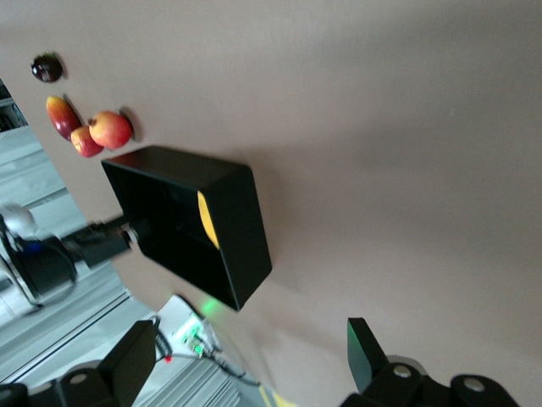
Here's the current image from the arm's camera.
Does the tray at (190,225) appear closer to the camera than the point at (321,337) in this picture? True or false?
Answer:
false
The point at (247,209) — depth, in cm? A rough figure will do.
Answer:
roughly 52cm
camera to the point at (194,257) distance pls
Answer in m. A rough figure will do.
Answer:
roughly 0.69m
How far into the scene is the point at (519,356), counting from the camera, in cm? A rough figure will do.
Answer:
roughly 36cm
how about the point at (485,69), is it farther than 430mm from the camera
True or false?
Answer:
false
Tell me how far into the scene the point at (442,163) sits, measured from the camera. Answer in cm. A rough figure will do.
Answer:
roughly 32cm
